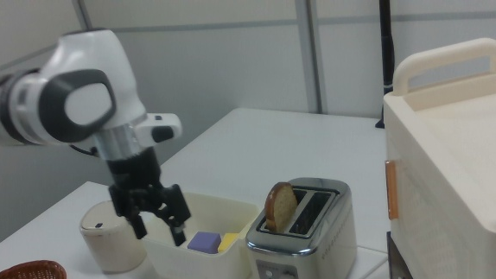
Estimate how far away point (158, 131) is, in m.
0.76
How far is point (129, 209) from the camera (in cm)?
85.0
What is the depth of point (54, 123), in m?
0.65
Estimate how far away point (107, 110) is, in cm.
69.0
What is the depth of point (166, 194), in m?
0.78
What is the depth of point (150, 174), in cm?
79.0
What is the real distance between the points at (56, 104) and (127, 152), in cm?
14.0
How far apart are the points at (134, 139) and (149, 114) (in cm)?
5.8
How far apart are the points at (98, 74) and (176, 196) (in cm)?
21.1
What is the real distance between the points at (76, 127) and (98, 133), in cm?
8.5
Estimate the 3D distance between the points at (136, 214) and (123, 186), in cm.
10.5
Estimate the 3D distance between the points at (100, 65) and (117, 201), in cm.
24.8
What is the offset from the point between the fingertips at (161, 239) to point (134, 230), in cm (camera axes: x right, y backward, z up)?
-4.6, -1.1, 1.5
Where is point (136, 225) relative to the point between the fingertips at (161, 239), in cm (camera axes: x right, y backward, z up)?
-4.2, -1.3, 2.4
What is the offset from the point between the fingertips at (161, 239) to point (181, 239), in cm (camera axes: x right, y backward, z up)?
3.8, 4.3, 0.3
